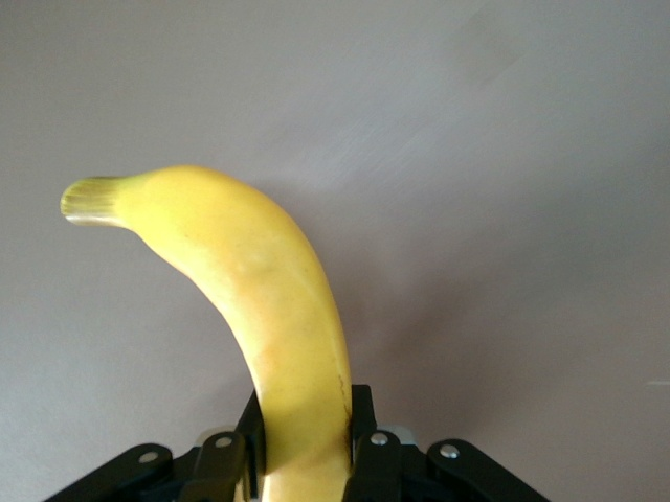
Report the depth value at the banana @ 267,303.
0.13 metres
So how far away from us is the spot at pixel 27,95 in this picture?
0.21 metres
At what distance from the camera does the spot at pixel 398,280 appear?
0.20 metres
